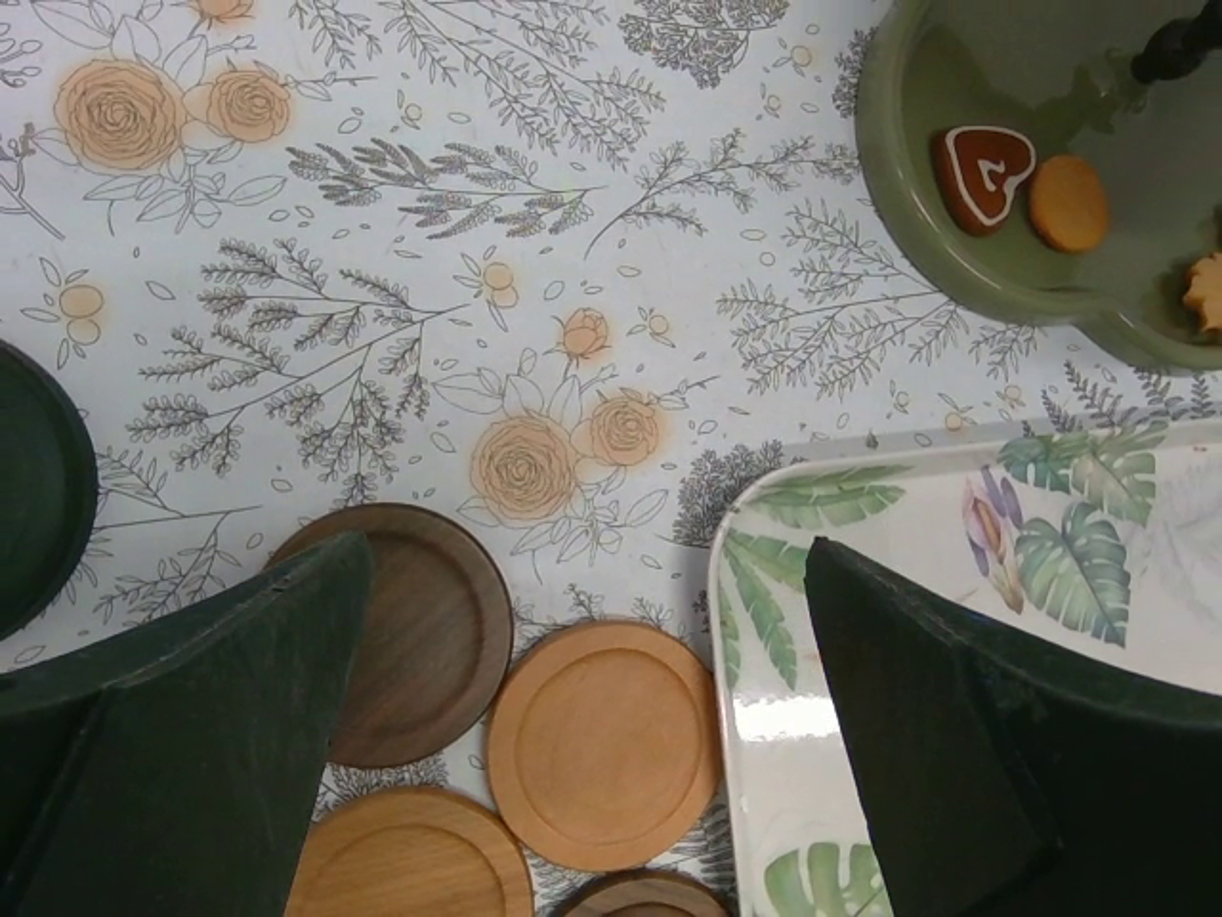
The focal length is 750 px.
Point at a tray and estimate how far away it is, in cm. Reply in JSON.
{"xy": [974, 520], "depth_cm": 31.2}
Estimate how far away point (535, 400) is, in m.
0.28
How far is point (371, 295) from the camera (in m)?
0.27
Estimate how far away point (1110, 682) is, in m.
0.08
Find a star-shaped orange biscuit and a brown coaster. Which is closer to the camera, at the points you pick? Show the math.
Star-shaped orange biscuit: at (1203, 297), depth ~ 33.4 cm
Brown coaster: at (430, 667), depth ~ 25.8 cm
Comparison: 25.8 < 33.4
Closer: brown coaster
